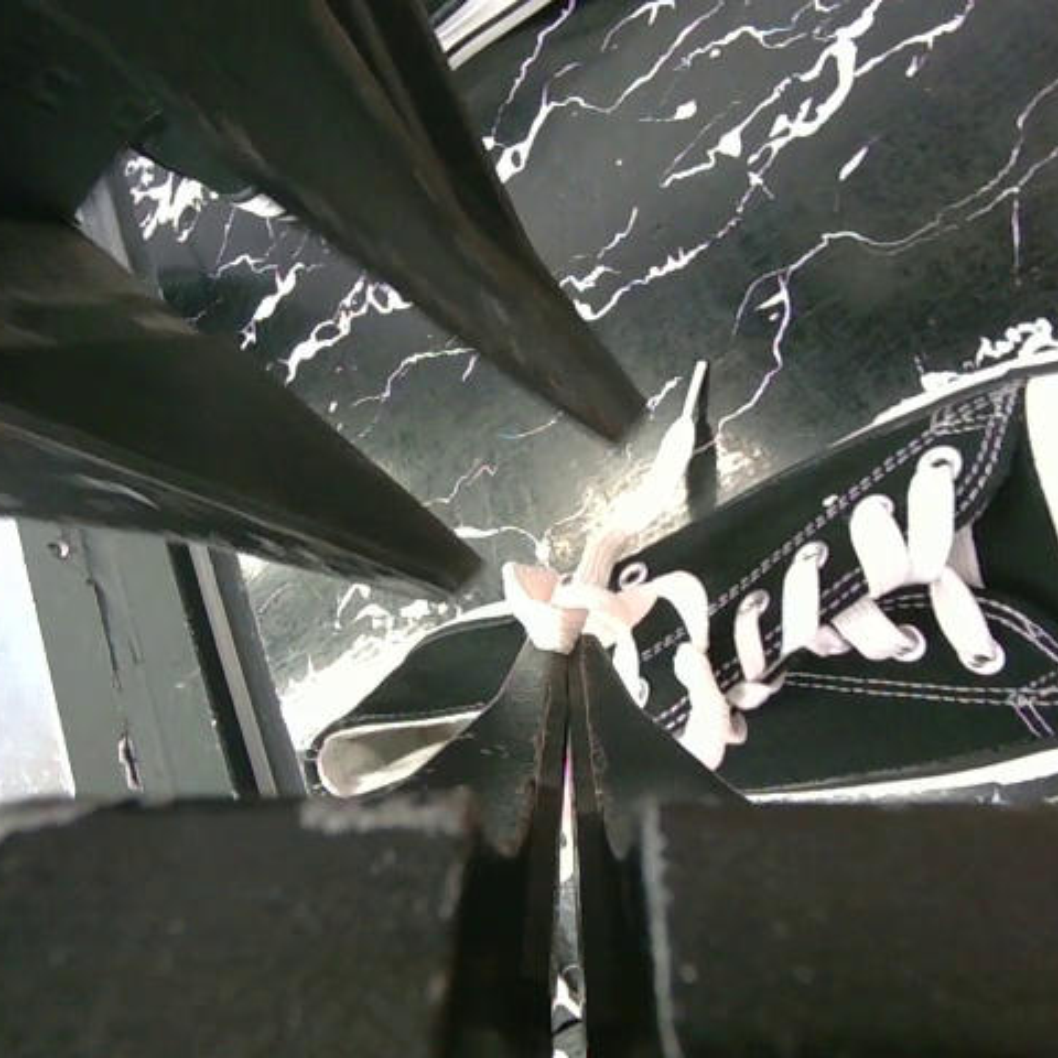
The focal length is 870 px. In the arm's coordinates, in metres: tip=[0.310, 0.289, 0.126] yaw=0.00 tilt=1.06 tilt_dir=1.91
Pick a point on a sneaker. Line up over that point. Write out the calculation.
Sneaker: at (966, 598)
Spot straight below the gripper: (688, 643)
Gap right in the picture ≈ 0.056 m
Gap up in the picture ≈ 0.008 m
Picture right, in the arm's axes = (cos(yaw), sin(yaw)) = (cos(0.00), sin(0.00)) = (1.000, 0.000)
Picture up, in the arm's axes = (-sin(yaw), cos(yaw)) = (0.000, 1.000)
Move = gap right × picture right + gap up × picture up = 0.056 × (1.000, 0.000) + 0.008 × (0.000, 1.000) = (0.056, 0.008) m
Goal = tip + move = (0.310, 0.289) + (0.056, 0.008) = (0.366, 0.297) m
Distance to move = √(0.056² + 0.008²) = 0.057 m
Lined up to begin with (within 0.02 m)? 0.057 ≥ 0.02, so no
